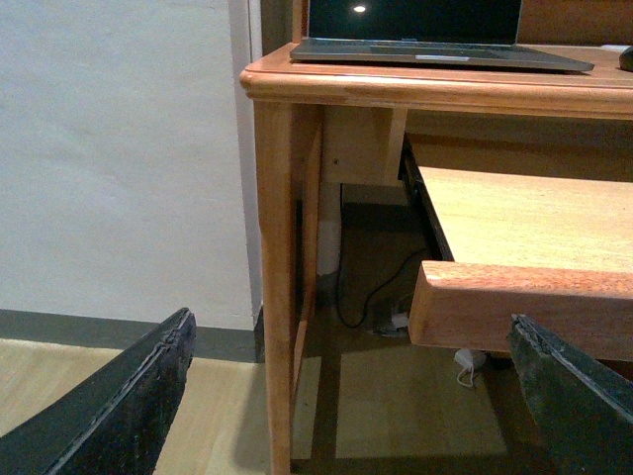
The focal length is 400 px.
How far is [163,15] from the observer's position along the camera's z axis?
589 millimetres

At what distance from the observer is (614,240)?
275 millimetres

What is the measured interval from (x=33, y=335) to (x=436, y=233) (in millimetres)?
1131

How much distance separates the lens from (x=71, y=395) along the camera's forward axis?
6.8 centimetres

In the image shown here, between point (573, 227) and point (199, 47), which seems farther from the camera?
point (199, 47)

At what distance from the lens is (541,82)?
0.337 metres

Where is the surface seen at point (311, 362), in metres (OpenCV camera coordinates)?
(-0.013, 0.304, 1.006)

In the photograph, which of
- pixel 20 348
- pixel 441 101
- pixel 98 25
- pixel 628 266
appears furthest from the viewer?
pixel 20 348

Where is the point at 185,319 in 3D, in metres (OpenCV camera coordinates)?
(-0.031, 0.018, 0.093)

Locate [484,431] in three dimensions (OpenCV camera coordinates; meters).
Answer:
(0.366, 0.411, 0.853)

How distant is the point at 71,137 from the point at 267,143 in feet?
1.698

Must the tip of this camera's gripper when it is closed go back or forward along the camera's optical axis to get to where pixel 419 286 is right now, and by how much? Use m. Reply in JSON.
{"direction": "forward", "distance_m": 0.118}

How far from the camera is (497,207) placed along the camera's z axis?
31.4 centimetres

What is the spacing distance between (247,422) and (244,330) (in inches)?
7.97

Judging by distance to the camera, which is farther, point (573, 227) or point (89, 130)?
point (89, 130)

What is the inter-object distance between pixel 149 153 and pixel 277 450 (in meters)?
0.571

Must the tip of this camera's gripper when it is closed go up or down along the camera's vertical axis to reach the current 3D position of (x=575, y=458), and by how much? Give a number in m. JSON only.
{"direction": "down", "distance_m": 0.022}

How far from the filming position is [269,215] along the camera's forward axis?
43.0 centimetres

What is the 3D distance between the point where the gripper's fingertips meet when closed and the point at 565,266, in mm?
206

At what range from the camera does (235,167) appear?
2.339 feet

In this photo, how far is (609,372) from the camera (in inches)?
3.05

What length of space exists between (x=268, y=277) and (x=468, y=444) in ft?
2.110

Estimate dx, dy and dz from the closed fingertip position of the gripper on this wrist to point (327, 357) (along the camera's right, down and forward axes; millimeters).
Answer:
(21, 274, 918)

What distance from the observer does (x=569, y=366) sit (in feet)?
0.263

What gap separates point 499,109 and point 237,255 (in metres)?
0.594

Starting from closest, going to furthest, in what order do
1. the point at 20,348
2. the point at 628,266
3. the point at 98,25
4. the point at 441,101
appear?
1. the point at 628,266
2. the point at 441,101
3. the point at 98,25
4. the point at 20,348

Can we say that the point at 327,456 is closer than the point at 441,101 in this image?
No
